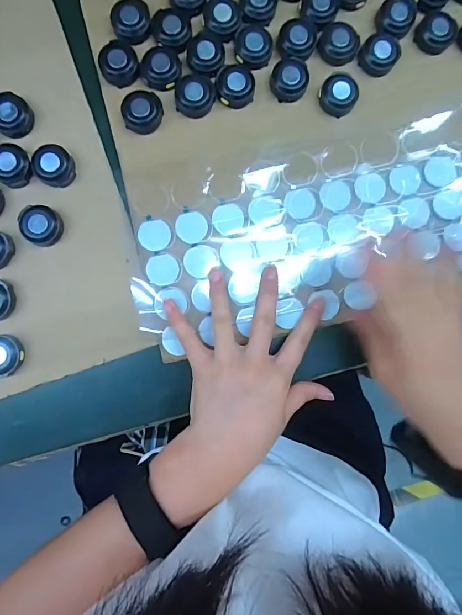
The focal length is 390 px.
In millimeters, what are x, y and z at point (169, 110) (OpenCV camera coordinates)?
(-48, -155, 310)

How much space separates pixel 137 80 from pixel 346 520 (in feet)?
1.16

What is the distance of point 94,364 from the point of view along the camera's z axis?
0.993 feet

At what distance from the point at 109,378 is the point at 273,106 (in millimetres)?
252

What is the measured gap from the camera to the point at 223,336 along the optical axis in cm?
28.7

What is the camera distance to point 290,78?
0.999ft

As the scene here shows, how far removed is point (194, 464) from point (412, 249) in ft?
0.76

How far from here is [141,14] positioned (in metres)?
0.30

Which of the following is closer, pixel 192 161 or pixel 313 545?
pixel 313 545

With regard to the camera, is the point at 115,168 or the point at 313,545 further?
the point at 115,168

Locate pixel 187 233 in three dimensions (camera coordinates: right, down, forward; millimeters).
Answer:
(-34, -58, 307)

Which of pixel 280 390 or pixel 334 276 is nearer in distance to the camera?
pixel 280 390

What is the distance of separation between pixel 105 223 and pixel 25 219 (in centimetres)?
5.7

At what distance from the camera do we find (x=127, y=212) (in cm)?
30.8

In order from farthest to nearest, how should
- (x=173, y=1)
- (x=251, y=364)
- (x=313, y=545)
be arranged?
(x=173, y=1), (x=251, y=364), (x=313, y=545)

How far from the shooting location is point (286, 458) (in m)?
0.35

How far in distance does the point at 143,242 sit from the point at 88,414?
0.456 ft

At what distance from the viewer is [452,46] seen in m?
0.32

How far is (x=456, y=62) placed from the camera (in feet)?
1.06

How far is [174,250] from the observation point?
0.31 metres

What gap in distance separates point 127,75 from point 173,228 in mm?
122

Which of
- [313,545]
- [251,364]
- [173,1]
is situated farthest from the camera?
[173,1]

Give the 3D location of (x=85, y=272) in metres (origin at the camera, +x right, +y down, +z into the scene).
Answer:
(-0.114, -0.027, 0.309)
